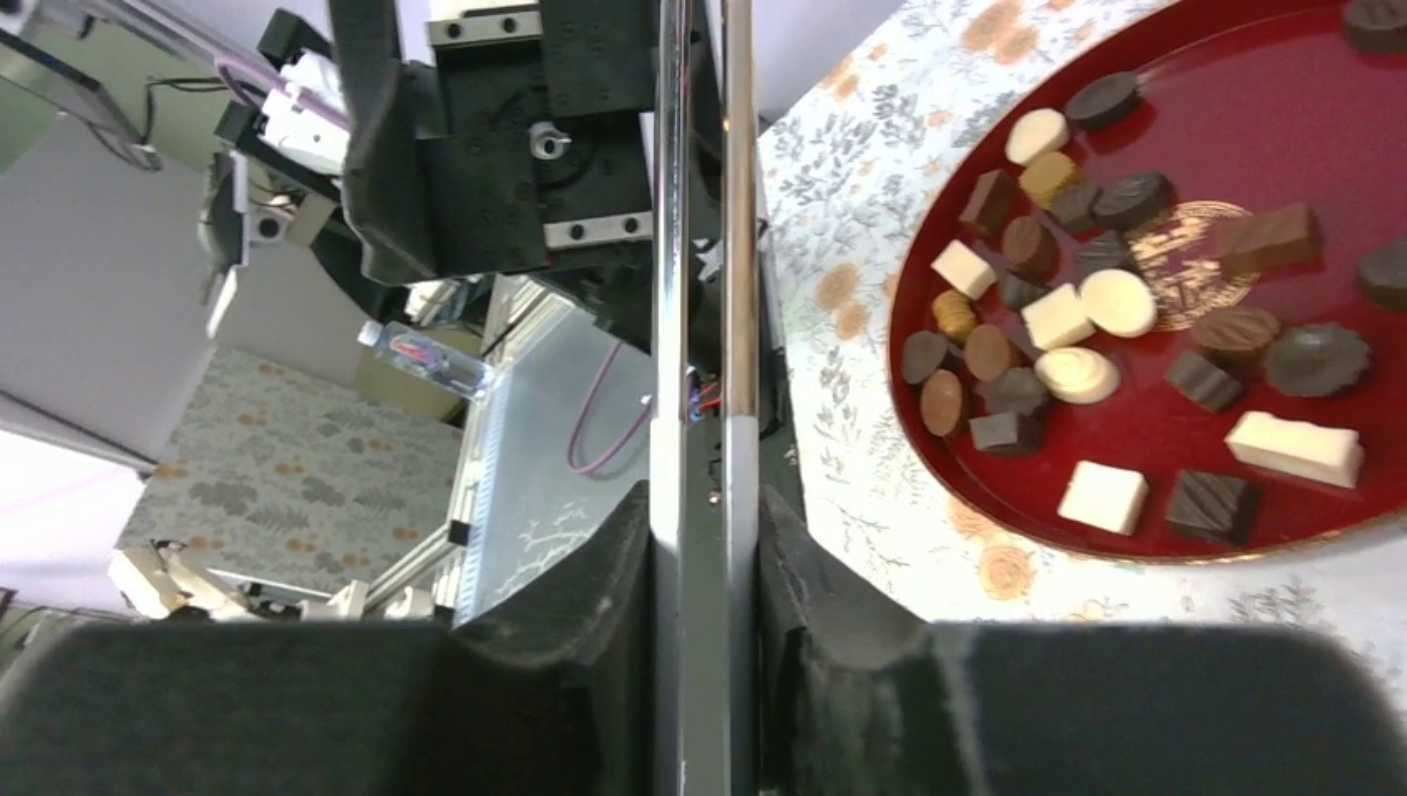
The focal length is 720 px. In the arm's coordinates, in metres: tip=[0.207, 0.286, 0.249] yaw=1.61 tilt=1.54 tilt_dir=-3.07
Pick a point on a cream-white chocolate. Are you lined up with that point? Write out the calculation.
Cream-white chocolate: at (1311, 451)
Going straight down, the gripper lands at: (1146, 704)
Offset right in the picture ≈ 0.089 m
Offset up in the picture ≈ 0.067 m
Picture right, in the arm's axes = (cos(yaw), sin(yaw)) = (cos(1.61), sin(1.61)) = (-0.039, 0.999)
Picture up, in the arm's axes = (-sin(yaw), cos(yaw)) = (-0.999, -0.039)
Move = offset right * picture right + offset up * picture up = 0.089 * (-0.039, 0.999) + 0.067 * (-0.999, -0.039) = (-0.070, 0.086) m
New position = tip + move = (0.207, 0.286) + (-0.070, 0.086) = (0.137, 0.372) m
Length of the move = sqrt((-0.070)^2 + 0.086^2) = 0.111 m
Lined up (within 0.02 m)? 0.111 >= 0.02, so no
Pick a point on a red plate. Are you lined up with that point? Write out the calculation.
Red plate: at (1268, 125)
Going straight down, the gripper lands at: (1146, 704)
Offset right in the picture ≈ 0.140 m
Offset up in the picture ≈ 0.233 m
Picture right, in the arm's axes = (cos(yaw), sin(yaw)) = (cos(1.61), sin(1.61)) = (-0.039, 0.999)
Picture up, in the arm's axes = (-sin(yaw), cos(yaw)) = (-0.999, -0.039)
Move = offset right * picture right + offset up * picture up = 0.140 * (-0.039, 0.999) + 0.233 * (-0.999, -0.039) = (-0.238, 0.131) m
New position = tip + move = (0.207, 0.286) + (-0.238, 0.131) = (-0.031, 0.417) m
Length of the move = sqrt((-0.238)^2 + 0.131^2) = 0.272 m
Lined up (within 0.02 m)? 0.272 >= 0.02, so no
